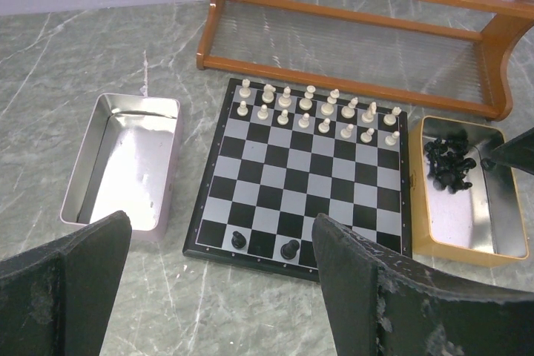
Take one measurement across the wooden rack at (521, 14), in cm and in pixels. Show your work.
True size: about 50.0 cm
Edge pixels: (196, 60), (508, 60)
Size in the image = 508 - 196 = 312 px
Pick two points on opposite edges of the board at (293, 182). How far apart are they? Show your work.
True size: about 27.8 cm
Edge pixels: (206, 165), (409, 205)
Size in the image = sqrt((409 - 206)^2 + (205 - 165)^2) = 207 px
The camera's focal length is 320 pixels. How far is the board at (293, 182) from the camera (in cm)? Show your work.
Distance = focal length * true size / size in the image = 320 * 27.8 / 207 = 43.0 cm
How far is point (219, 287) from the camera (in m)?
0.387
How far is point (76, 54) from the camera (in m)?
0.537
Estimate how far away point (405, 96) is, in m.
0.496
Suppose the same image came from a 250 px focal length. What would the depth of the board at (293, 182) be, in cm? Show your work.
Distance = focal length * true size / size in the image = 250 * 27.8 / 207 = 33.6 cm
